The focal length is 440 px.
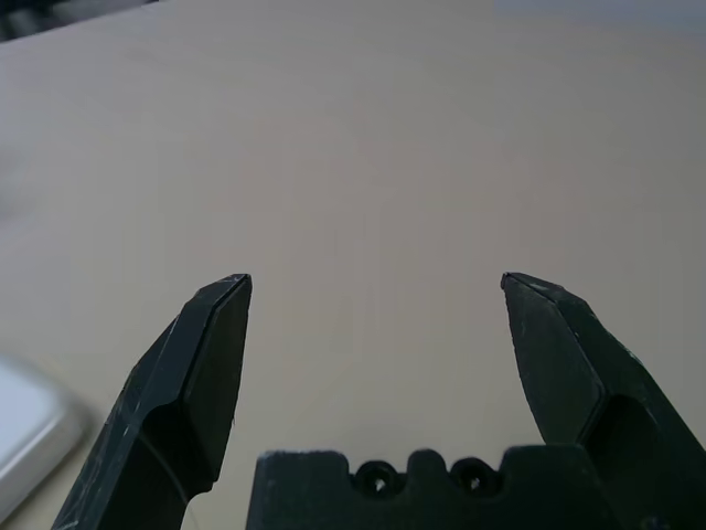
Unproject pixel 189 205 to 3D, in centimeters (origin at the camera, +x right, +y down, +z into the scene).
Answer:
(-13.6, -5.1, 37.5)

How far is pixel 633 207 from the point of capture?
1.279ft

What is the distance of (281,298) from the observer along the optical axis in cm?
30.0

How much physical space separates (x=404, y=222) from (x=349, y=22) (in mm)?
626

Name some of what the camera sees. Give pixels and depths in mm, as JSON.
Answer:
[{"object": "white case", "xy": [28, 436], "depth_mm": 221}]

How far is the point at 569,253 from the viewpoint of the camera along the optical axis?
34.0 cm

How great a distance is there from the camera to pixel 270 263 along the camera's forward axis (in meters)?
0.33

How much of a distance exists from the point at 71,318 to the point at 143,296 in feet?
0.15

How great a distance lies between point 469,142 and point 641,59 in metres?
0.47

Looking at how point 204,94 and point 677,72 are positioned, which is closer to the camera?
point 204,94

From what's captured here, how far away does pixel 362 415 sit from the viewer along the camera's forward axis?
23.8cm

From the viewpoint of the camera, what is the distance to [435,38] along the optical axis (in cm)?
76.0

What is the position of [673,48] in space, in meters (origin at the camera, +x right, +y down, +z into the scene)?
(0.570, -0.376, 0.749)

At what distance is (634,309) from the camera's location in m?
0.30

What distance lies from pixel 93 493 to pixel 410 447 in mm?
186

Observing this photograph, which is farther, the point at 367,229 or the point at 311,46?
the point at 311,46

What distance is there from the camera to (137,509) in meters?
0.07

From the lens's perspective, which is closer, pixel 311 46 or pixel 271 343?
pixel 271 343
